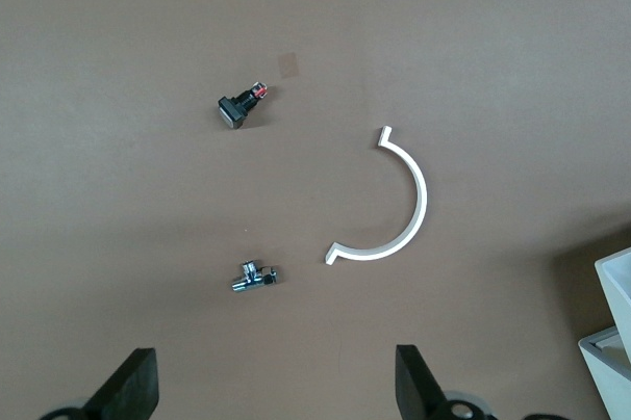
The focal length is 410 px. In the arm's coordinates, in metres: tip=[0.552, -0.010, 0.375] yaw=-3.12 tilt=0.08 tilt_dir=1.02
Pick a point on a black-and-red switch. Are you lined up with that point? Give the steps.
Black-and-red switch: at (241, 107)
Where the gripper would land: (308, 205)
Error right in the picture ≈ -0.078 m
Error up in the picture ≈ 0.128 m
Picture right, in the arm's axes = (cos(yaw), sin(yaw)) = (cos(-3.12), sin(-3.12)) = (-1.000, -0.022)
Picture up, in the arm's axes = (-sin(yaw), cos(yaw)) = (0.022, -1.000)
Move = error right × picture right + error up × picture up = -0.078 × (-1.000, -0.022) + 0.128 × (0.022, -1.000) = (0.081, -0.126) m
Goal = tip + move = (0.552, -0.010) + (0.081, -0.126) = (0.633, -0.136) m
Distance to move = √(0.081² + (-0.126)²) = 0.150 m
Lined up (within 0.02 m)? 0.150 ≥ 0.02, so no
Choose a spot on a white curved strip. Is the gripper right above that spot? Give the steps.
White curved strip: at (421, 203)
Where the gripper would land: (308, 205)
Error right in the picture ≈ 0.146 m
Error up in the picture ≈ 0.003 m
Picture right, in the arm's axes = (cos(yaw), sin(yaw)) = (cos(-3.12), sin(-3.12)) = (-1.000, -0.022)
Picture up, in the arm's axes = (-sin(yaw), cos(yaw)) = (0.022, -1.000)
Move = error right × picture right + error up × picture up = 0.146 × (-1.000, -0.022) + 0.003 × (0.022, -1.000) = (-0.146, -0.006) m
Goal = tip + move = (0.552, -0.010) + (-0.146, -0.006) = (0.406, -0.016) m
Distance to move = √((-0.146)² + (-0.006)²) = 0.146 m
Lined up (within 0.02 m)? 0.146 ≥ 0.02, so no
